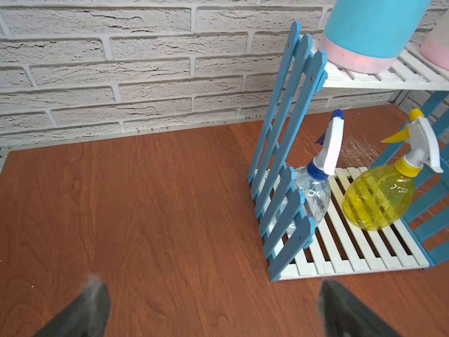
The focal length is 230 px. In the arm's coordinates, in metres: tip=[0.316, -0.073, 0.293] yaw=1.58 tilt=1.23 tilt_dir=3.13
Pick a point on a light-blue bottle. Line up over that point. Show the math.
Light-blue bottle: at (381, 6)
Spot straight below the gripper: below the image
Error right in the image ≈ 0.148 m
Error up in the image ≈ 0.211 m
Image right, in the arm's axes = (cos(yaw), sin(yaw)) = (cos(1.58), sin(1.58)) = (-0.009, 1.000)
Image up, in the arm's axes = (-sin(yaw), cos(yaw)) = (-1.000, -0.009)
Move = error right × image right + error up × image up = 0.148 × (-0.009, 1.000) + 0.211 × (-1.000, -0.009) = (-0.212, 0.146) m
Goal = tip + move = (0.316, -0.073) + (-0.212, 0.146) = (0.104, 0.073) m
Length of the move = √((-0.212)² + 0.146²) = 0.257 m
Lined up already (within 0.02 m)? 0.257 ≥ 0.02, so no
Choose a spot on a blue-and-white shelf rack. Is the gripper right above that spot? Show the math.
Blue-and-white shelf rack: at (412, 73)
Spot straight below the gripper: below the image
Error right in the image ≈ 0.227 m
Error up in the image ≈ 0.219 m
Image right, in the arm's axes = (cos(yaw), sin(yaw)) = (cos(1.58), sin(1.58)) = (-0.009, 1.000)
Image up, in the arm's axes = (-sin(yaw), cos(yaw)) = (-1.000, -0.009)
Move = error right × image right + error up × image up = 0.227 × (-0.009, 1.000) + 0.219 × (-1.000, -0.009) = (-0.221, 0.225) m
Goal = tip + move = (0.316, -0.073) + (-0.221, 0.225) = (0.095, 0.152) m
Length of the move = √((-0.221)² + 0.225²) = 0.315 m
Lined up (within 0.02 m)? 0.315 ≥ 0.02, so no
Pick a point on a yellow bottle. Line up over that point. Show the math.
Yellow bottle: at (379, 196)
Spot straight below the gripper: below the image
Error right in the image ≈ 0.293 m
Error up in the image ≈ 0.197 m
Image right, in the arm's axes = (cos(yaw), sin(yaw)) = (cos(1.58), sin(1.58)) = (-0.009, 1.000)
Image up, in the arm's axes = (-sin(yaw), cos(yaw)) = (-1.000, -0.009)
Move = error right × image right + error up × image up = 0.293 × (-0.009, 1.000) + 0.197 × (-1.000, -0.009) = (-0.200, 0.291) m
Goal = tip + move = (0.316, -0.073) + (-0.200, 0.291) = (0.116, 0.218) m
Length of the move = √((-0.200)² + 0.291²) = 0.353 m
Lined up already (within 0.02 m)? 0.353 ≥ 0.02, so no
